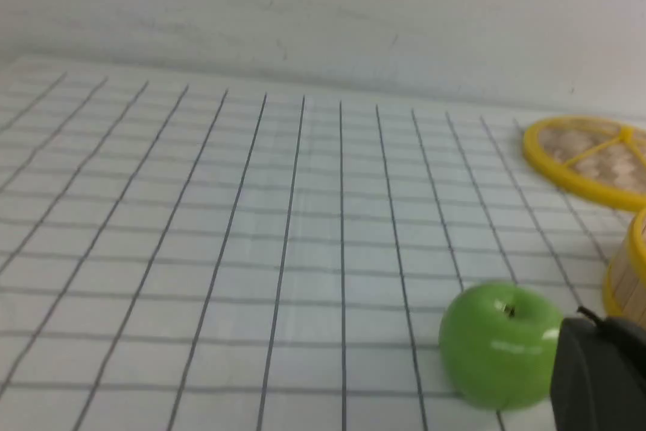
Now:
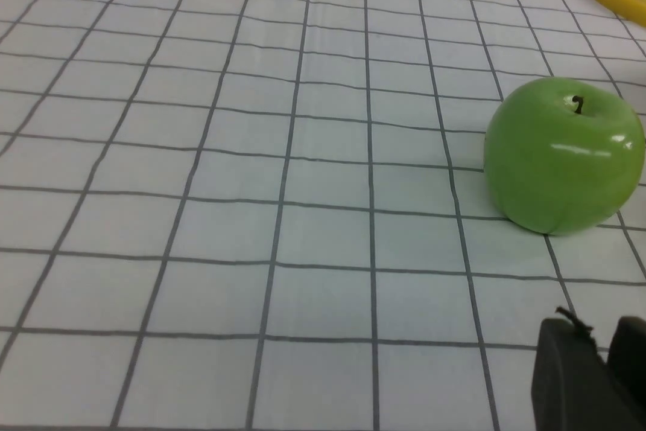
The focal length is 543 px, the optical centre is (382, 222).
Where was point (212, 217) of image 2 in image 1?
[204, 408]
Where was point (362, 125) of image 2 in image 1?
[337, 310]
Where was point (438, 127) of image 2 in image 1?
[403, 306]
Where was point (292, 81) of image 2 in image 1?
[277, 267]
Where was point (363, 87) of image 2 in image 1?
[338, 270]
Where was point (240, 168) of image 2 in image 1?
[230, 356]
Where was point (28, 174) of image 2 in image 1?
[46, 372]
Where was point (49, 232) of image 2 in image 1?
[63, 430]
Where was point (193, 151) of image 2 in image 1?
[189, 344]
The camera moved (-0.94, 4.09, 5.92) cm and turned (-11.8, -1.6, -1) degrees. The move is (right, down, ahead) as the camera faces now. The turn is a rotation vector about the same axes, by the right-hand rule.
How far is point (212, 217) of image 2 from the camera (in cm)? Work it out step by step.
Same point in image 1: (204, 408)
Lens distortion: small
With the camera's turn undone = (204, 408) rotated by (11.8, 1.6, 1) degrees = (226, 286)
Disparity in y = 286 - 217 = 69 px
Pixels from centre = 286 - 222 = 64 px
Depth = (focal length × move down - pixels from centre × move ahead) / disparity = (543 × 4.09 - 64 × 5.92) / 69 = (2220.87 - 378.88) / 69 = 1841.99 / 69 = 26.7 cm
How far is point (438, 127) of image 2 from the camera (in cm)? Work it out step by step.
Same point in image 1: (403, 306)
Lens distortion: small
With the camera's turn undone = (403, 306) rotated by (11.8, 1.6, 1) degrees = (417, 194)
Disparity in y = 194 - 127 = 67 px
Pixels from centre = 194 - 222 = -28 px
Depth = (focal length × move down - pixels from centre × move ahead) / disparity = (543 × 4.09 - (-28) × 5.92) / 67 = (2220.87 - (-165.76)) / 67 = 2386.63 / 67 = 35.6 cm
